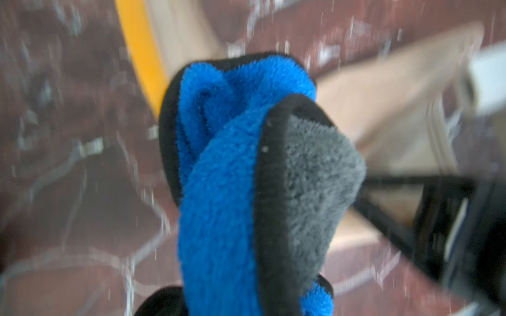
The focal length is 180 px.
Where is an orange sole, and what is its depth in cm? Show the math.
Location: (141, 55)
Endpoints: (131, 61), (158, 52)
Size in the image = √((158 − 131)² + (61 − 52)²) = 28 px
True size ≈ 2.5 cm
Depth = focal length × true size / size in the image = 180 × 2.5 / 28 = 16.1 cm
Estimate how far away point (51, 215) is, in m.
0.154
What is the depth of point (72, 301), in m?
0.158
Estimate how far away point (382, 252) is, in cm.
18.9
